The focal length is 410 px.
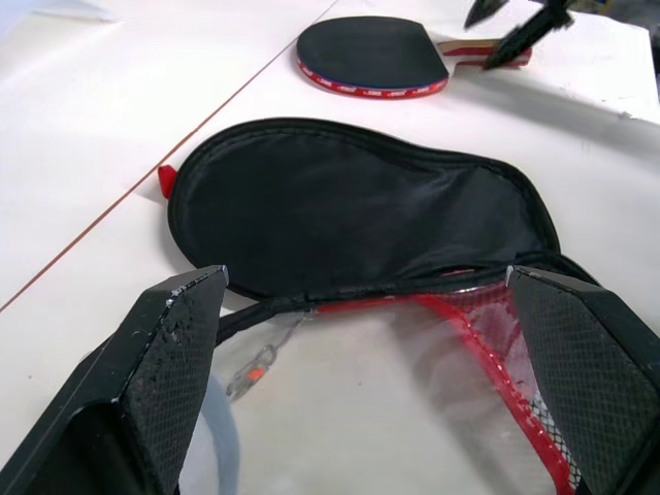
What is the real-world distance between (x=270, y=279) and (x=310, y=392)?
68mm

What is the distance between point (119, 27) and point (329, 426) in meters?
0.458

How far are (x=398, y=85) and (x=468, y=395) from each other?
0.290 meters

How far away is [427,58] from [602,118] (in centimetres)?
18.4

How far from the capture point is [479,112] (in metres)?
0.386

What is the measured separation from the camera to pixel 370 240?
0.875ft

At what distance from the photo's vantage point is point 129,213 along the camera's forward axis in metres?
0.273

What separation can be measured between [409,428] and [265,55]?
379mm

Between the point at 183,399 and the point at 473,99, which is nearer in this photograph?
the point at 183,399

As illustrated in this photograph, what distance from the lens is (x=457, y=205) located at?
11.52 inches

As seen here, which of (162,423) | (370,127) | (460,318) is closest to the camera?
(162,423)

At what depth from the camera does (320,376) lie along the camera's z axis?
0.219 meters

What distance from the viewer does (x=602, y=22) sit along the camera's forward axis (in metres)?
0.561

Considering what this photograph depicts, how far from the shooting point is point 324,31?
443 millimetres

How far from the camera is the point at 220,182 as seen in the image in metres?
0.288

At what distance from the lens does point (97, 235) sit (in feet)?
0.852

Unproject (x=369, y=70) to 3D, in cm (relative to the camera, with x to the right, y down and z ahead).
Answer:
(3.9, -17.5, 39.9)

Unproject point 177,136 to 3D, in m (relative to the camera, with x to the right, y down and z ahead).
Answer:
(-0.122, -0.091, 0.327)

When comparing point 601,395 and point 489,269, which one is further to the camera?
point 489,269

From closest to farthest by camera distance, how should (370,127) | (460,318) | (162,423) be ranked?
(162,423), (460,318), (370,127)

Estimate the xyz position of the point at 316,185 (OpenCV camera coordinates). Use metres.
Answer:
(-0.010, -0.046, 0.294)

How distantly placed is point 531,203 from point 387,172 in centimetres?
11.0

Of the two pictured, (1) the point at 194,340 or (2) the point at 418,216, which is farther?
(2) the point at 418,216
